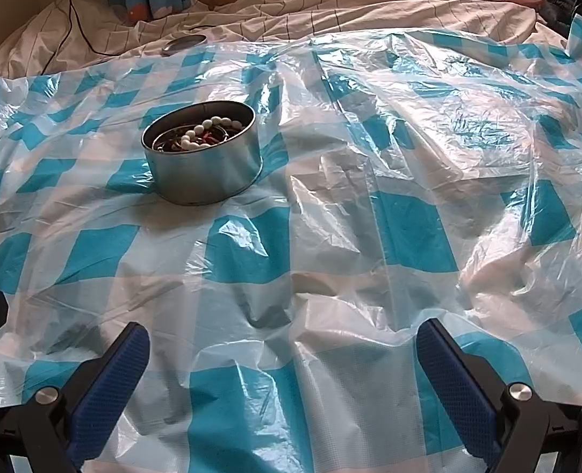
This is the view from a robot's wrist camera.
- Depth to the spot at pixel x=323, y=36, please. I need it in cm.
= 53.2
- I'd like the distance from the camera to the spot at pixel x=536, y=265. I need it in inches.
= 6.7
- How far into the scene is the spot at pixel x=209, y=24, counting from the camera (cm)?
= 66.8
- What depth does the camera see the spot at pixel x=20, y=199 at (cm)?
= 24.3
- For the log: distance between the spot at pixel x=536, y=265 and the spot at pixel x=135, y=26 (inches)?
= 36.3
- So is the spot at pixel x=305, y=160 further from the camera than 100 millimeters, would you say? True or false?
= True.
